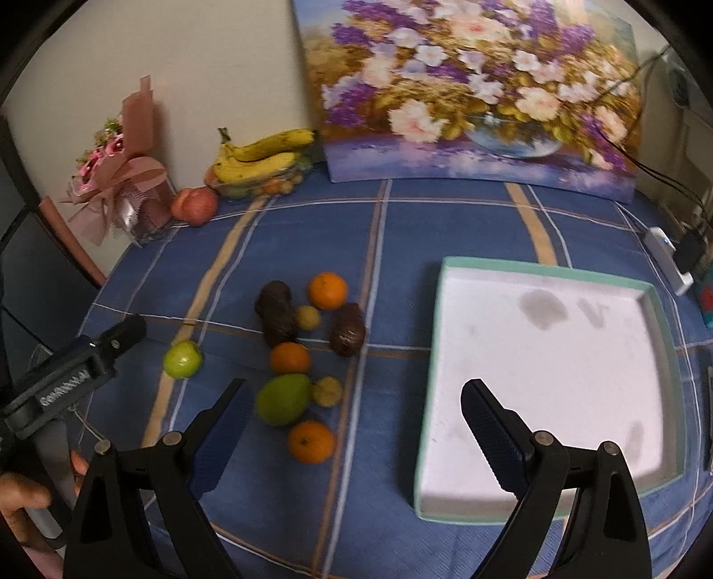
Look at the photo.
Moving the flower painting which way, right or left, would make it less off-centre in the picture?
Left.
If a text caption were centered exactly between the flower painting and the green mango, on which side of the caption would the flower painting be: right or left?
Right.
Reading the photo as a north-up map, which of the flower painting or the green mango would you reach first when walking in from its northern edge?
The flower painting.
